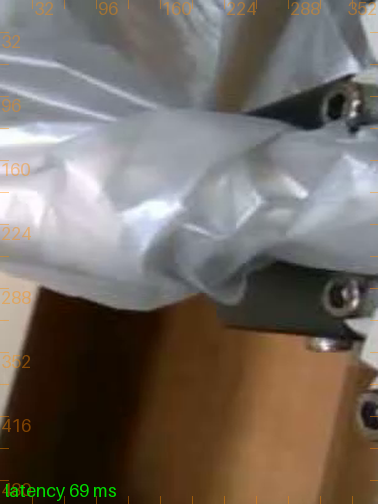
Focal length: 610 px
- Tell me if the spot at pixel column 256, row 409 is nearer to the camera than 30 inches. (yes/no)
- yes
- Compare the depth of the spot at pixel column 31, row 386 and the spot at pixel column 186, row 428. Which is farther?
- the spot at pixel column 31, row 386
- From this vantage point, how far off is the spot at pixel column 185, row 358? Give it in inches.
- 21.6 inches
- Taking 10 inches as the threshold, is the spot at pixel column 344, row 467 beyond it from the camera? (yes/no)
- yes
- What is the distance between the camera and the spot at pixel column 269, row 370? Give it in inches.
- 19.2 inches
